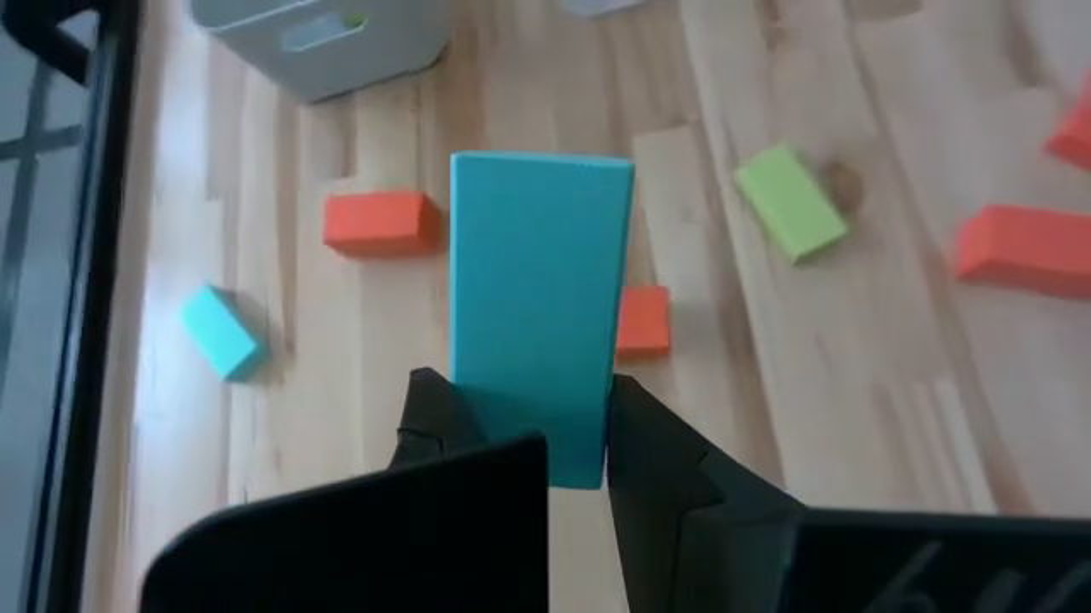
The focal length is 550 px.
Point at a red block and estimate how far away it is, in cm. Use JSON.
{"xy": [1025, 246], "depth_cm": 24.8}
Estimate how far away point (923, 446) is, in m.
0.261
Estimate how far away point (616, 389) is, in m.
0.096
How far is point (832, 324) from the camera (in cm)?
28.4
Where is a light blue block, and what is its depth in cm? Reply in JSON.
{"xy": [539, 205], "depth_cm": 8.6}
